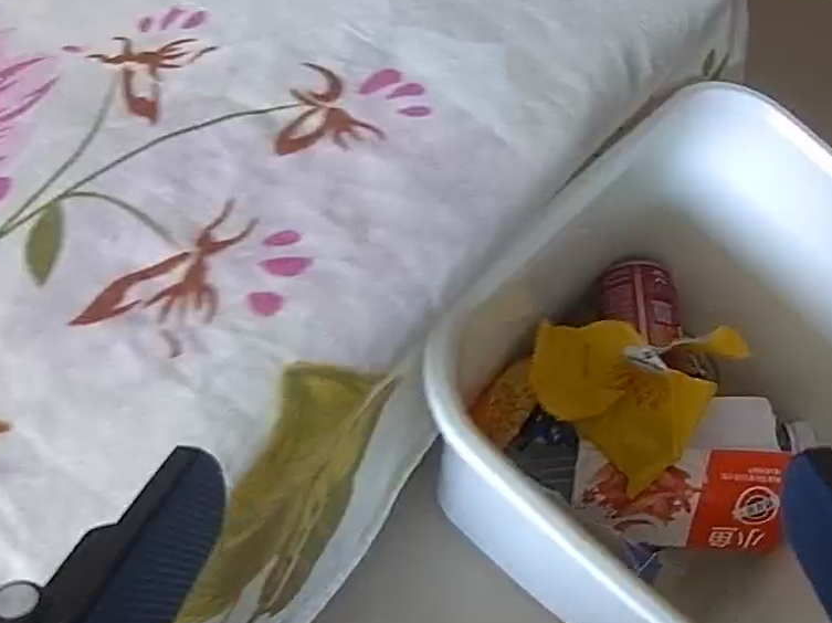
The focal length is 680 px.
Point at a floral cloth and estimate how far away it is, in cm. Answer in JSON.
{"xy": [87, 122], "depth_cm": 18.1}
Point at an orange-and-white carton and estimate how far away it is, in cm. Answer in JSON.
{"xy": [736, 510], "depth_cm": 33.6}
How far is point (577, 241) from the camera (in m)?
0.291
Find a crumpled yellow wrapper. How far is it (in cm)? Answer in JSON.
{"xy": [620, 388], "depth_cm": 33.0}
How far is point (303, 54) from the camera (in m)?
0.206
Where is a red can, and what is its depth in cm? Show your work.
Pixel: (641, 295)
Edge pixels: (594, 302), (678, 302)
Size in pixels = 678 - 594 = 84 px
Real size ≈ 5.0 cm
Distance from the camera = focal length · real size / size in pixels = 680 · 5.0 / 84 = 40.5 cm
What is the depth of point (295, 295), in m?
0.165
